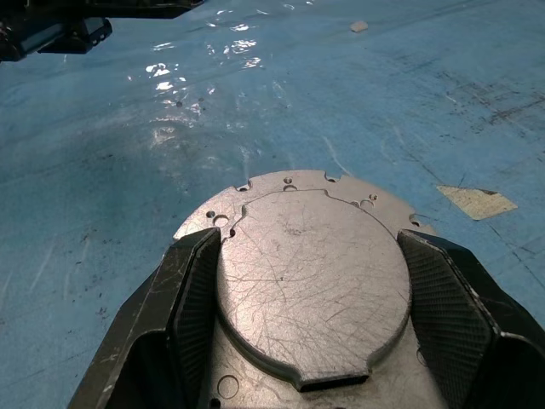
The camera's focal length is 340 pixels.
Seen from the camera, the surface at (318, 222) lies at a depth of 10.3 cm.
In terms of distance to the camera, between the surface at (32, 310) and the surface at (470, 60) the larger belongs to the surface at (470, 60).
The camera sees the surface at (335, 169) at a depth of 19.3 cm.
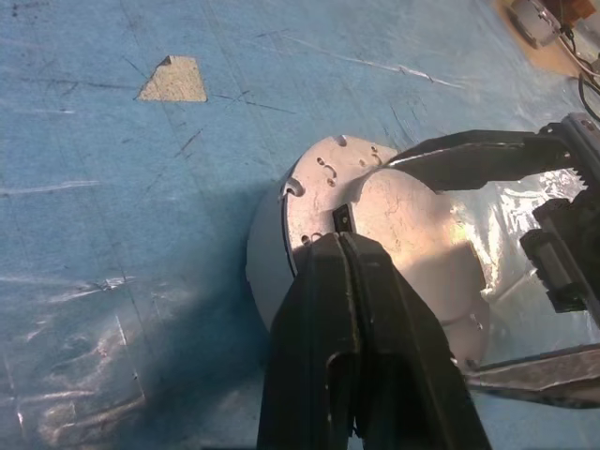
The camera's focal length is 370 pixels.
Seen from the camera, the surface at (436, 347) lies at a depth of 6.2 cm.
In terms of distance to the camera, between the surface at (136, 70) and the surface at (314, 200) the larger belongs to the surface at (136, 70).
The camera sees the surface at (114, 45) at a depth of 14.4 cm.
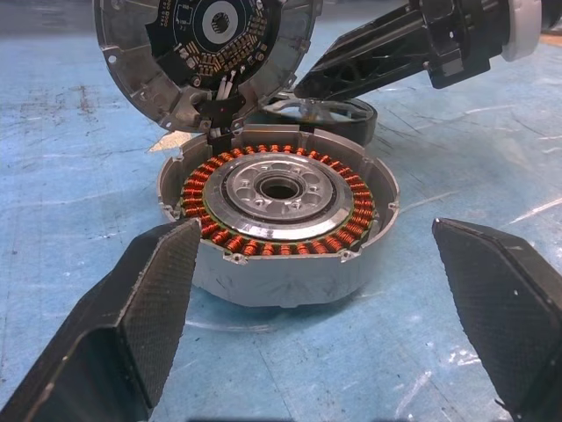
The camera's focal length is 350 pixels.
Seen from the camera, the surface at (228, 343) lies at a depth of 11.9 cm.
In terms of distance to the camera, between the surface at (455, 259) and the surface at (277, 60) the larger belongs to the surface at (277, 60).
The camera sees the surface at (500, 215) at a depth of 18.4 cm.
